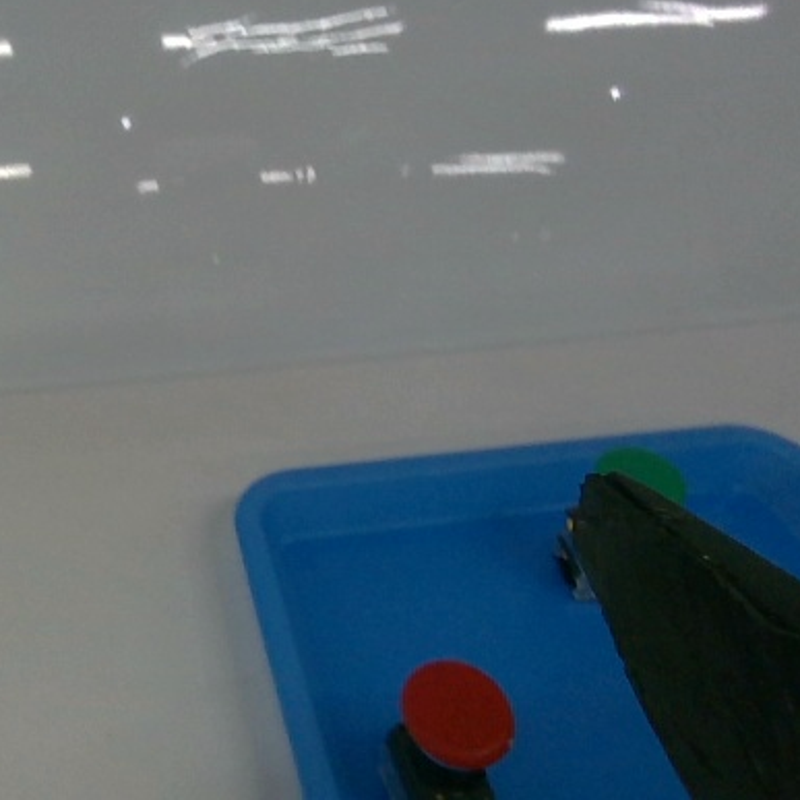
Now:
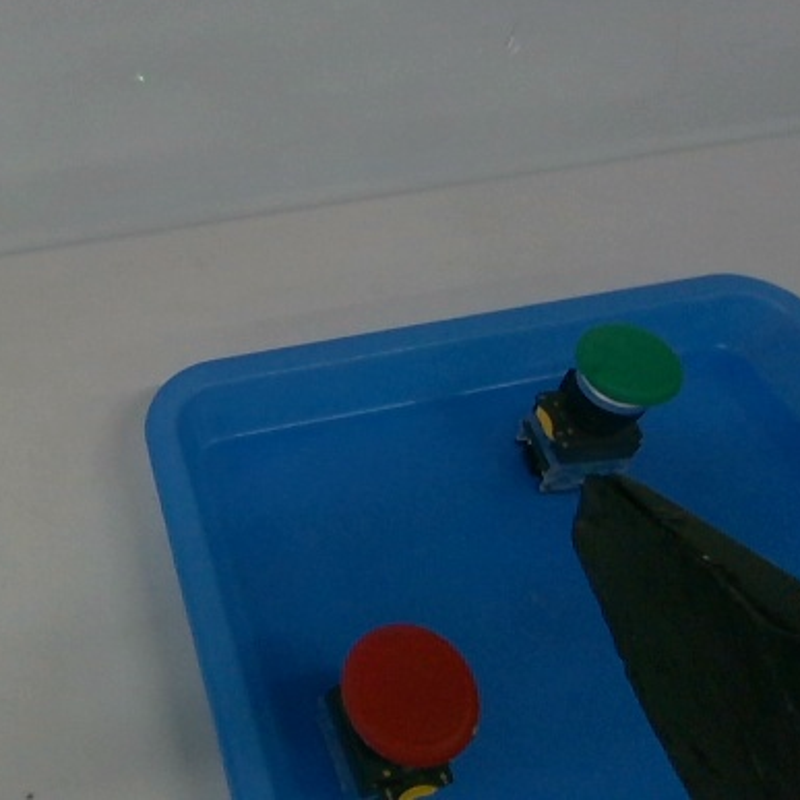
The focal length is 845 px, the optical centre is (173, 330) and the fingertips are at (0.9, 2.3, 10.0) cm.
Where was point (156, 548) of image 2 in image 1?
[241, 619]
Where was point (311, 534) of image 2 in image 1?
[374, 618]
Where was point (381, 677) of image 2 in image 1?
[432, 696]
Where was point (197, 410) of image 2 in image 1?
[278, 509]
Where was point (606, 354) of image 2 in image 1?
[622, 469]
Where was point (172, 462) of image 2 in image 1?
[257, 546]
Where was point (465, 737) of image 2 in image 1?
[503, 747]
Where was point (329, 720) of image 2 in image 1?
[389, 762]
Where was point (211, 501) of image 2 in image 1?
[288, 587]
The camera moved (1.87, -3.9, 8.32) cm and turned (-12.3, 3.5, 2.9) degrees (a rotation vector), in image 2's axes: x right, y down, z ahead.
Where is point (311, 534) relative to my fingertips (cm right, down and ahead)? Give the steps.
Same point in image 1: (374, 618)
Lens distortion: small
With the camera's turn undone = (374, 618) rotated by (12.3, -3.5, -2.9) degrees = (321, 416)
Shift in y = 416 - 534 = -118 px
Pixels from centre = 416 - 330 = 86 px
Depth = (focal length × move down - pixels from centre × move ahead) / shift = (845 × (-3.9) - 86 × 8.32) / (-118) = (-3295.5 - 715.52) / (-118) = -4011.02 / (-118) = 34.0 cm
Right of the camera = (x - centre x) × depth / focal length = (311 - 173) × 34.0 / 845 = 5.6 cm
Down from the camera = (y - centre y) × depth / focal length = (534 - 330) × 34.0 / 845 = 8.2 cm
Offset = (right, down, depth) - fingertips = (5.6, 8.2, 34.0) - (0.9, 2.3, 10.0) = (4.7, 5.9, 24.0) cm
Would the fingertips close on that exact spot? no
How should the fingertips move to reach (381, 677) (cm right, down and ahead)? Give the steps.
Same point in image 1: (432, 696)
Lens distortion: small
With the camera's turn undone = (432, 696) rotated by (12.3, -3.5, -2.9) degrees = (374, 481)
Shift in y = 481 - 677 = -196 px
Pixels from centre = 481 - 330 = 151 px
Depth = (focal length × move down - pixels from centre × move ahead) / shift = (845 × (-3.9) - 151 × 8.32) / (-196) = (-3295.5 - 1256.32) / (-196) = -4551.82 / (-196) = 23.2 cm
Right of the camera = (x - centre x) × depth / focal length = (381 - 173) × 23.2 / 845 = 5.7 cm
Down from the camera = (y - centre y) × depth / focal length = (677 - 330) × 23.2 / 845 = 9.5 cm
Offset = (right, down, depth) - fingertips = (5.7, 9.5, 23.2) - (0.9, 2.3, 10.0) = (4.8, 7.2, 13.2) cm
Would the fingertips close on that exact spot? no
